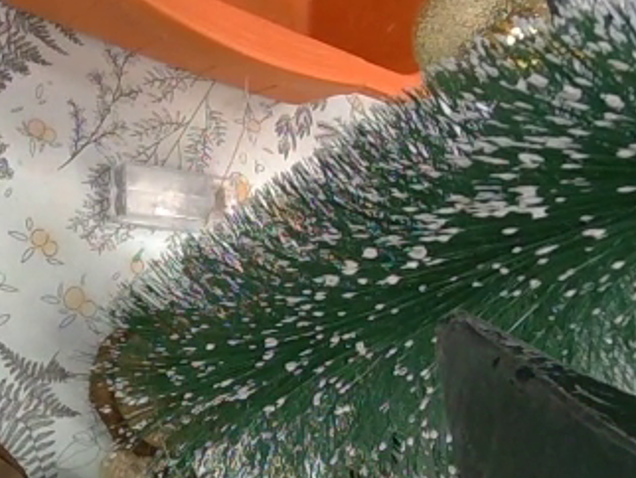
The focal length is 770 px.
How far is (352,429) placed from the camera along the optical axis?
0.205m

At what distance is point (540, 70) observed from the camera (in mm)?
148

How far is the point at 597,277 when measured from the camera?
0.151m

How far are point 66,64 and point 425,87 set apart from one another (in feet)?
1.007

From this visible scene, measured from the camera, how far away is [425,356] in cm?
17.7

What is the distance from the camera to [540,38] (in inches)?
5.89

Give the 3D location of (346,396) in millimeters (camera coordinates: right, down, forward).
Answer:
(7, 40, 197)

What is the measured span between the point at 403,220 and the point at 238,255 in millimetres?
65

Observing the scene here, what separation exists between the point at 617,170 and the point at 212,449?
6.89 inches

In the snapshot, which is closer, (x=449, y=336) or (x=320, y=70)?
(x=449, y=336)

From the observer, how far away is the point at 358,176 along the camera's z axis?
0.177 m

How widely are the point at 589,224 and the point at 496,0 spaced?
0.093m

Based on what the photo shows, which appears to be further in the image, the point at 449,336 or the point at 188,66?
the point at 188,66

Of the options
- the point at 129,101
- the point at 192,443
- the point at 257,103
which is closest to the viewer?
the point at 192,443

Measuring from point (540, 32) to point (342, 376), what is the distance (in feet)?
0.300

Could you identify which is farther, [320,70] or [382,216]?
[320,70]

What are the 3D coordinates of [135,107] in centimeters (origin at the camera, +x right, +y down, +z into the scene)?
(-10.8, -7.8, 44.5)

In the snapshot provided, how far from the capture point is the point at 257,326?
211 mm

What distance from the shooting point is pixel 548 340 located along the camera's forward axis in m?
0.163

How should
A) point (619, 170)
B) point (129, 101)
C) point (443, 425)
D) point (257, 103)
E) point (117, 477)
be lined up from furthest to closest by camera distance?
point (257, 103)
point (129, 101)
point (117, 477)
point (443, 425)
point (619, 170)

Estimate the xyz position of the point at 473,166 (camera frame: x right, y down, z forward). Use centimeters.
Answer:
(3.0, -1.4, 15.5)

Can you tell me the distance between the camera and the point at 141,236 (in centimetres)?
43.0

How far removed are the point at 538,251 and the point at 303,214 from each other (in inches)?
2.38
